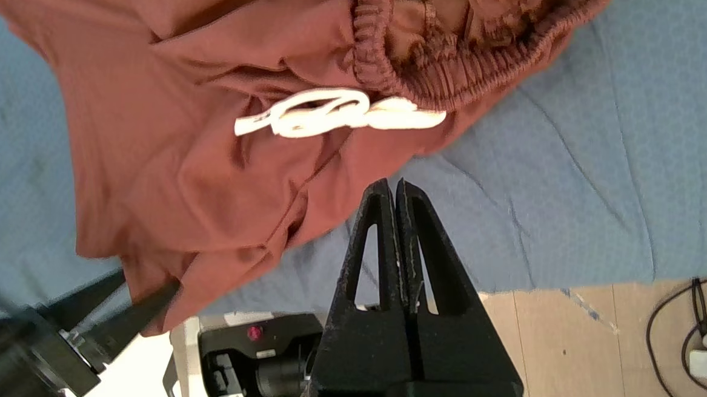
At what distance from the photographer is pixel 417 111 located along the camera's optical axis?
0.259 meters

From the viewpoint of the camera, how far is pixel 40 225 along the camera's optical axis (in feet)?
1.329

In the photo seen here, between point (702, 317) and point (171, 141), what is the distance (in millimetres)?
1075

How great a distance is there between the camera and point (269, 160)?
29.8cm

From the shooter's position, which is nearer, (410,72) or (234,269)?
(410,72)

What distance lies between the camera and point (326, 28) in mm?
235

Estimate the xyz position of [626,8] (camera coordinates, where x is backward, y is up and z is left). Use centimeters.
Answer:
(-23.8, 11.8, -16.9)

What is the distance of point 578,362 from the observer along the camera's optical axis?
896 millimetres

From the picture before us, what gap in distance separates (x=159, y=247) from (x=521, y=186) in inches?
12.00

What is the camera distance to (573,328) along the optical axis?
2.919ft

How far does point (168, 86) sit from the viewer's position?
0.330m

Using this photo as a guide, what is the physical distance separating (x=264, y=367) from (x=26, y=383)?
2.062 feet

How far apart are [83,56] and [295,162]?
22.3 cm

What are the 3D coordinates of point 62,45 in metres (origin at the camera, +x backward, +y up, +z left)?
(-0.345, 0.134, 0.256)

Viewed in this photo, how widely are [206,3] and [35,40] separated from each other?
0.631 feet

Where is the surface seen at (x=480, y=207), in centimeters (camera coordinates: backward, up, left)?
(-30.0, -0.7, -9.9)

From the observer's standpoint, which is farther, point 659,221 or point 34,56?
point 34,56

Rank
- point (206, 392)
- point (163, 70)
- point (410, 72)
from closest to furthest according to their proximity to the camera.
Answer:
point (410, 72), point (163, 70), point (206, 392)

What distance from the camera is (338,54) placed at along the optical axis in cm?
24.9

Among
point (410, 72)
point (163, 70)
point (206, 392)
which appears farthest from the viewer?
point (206, 392)

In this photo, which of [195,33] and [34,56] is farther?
[34,56]

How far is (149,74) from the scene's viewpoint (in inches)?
13.08

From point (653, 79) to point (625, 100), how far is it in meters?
0.019
